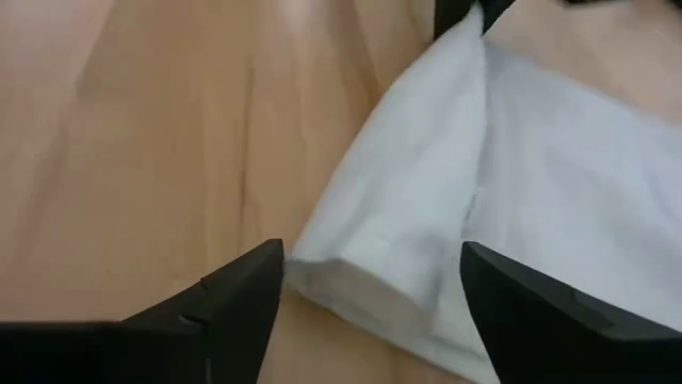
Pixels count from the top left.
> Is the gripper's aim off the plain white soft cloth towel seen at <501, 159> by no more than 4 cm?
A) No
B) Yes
A
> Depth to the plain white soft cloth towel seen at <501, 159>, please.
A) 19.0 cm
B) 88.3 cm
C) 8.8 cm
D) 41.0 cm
A
